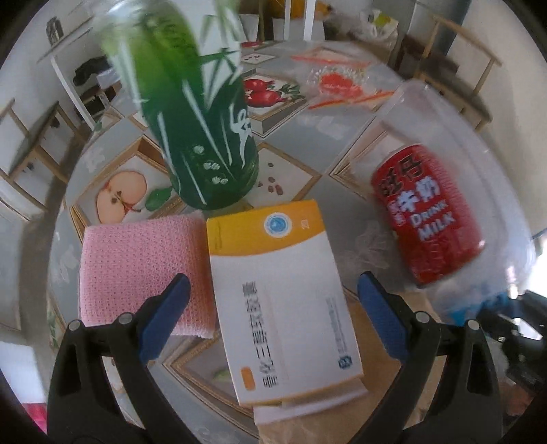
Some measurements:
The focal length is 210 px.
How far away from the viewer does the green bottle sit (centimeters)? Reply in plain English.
Depth: 9.5 cm.
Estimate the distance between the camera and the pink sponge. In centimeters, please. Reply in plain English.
That's 11.2 cm.
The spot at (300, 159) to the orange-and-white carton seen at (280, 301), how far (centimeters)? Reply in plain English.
13.1 cm or so.
